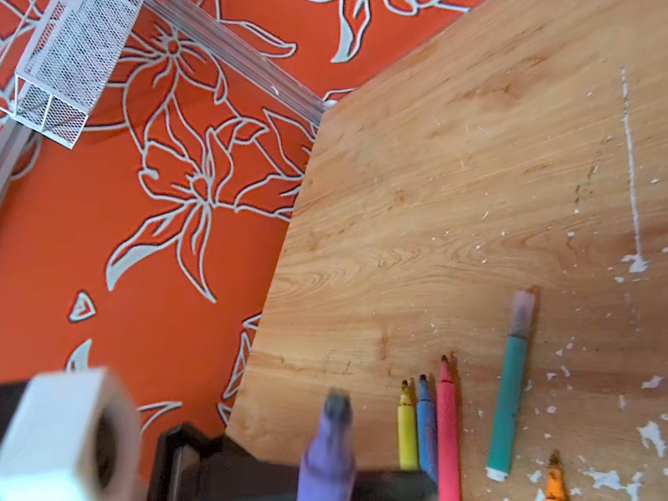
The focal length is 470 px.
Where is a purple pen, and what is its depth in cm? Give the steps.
Position in the image: (325, 482)
Endpoints: (300, 467), (355, 473)
Span in the image = √((355 − 300)² + (473 − 467)²) = 55 px
Physical span ≈ 1.5 cm
Distance from the camera = focal length × physical span / span in the image = 470 × 1.5 / 55 = 12.8 cm
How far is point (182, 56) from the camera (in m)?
0.812
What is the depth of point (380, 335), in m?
0.518
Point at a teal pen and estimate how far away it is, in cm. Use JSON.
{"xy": [508, 401], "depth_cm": 35.0}
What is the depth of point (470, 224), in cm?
46.9
